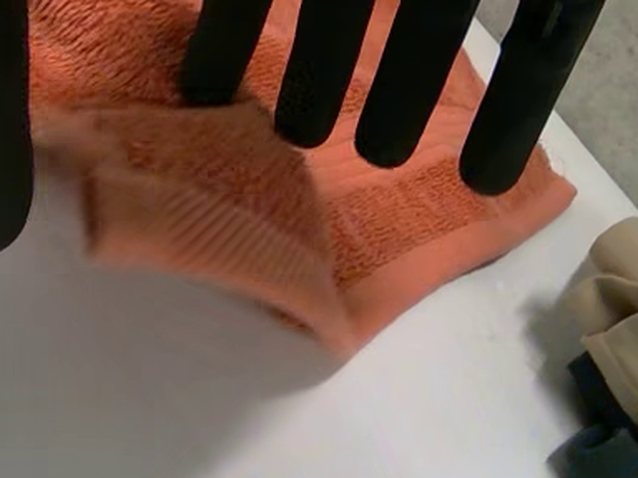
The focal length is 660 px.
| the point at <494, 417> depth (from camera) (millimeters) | 210 |
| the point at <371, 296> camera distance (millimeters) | 198 |
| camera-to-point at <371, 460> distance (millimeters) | 162 |
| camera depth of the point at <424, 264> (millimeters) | 229 |
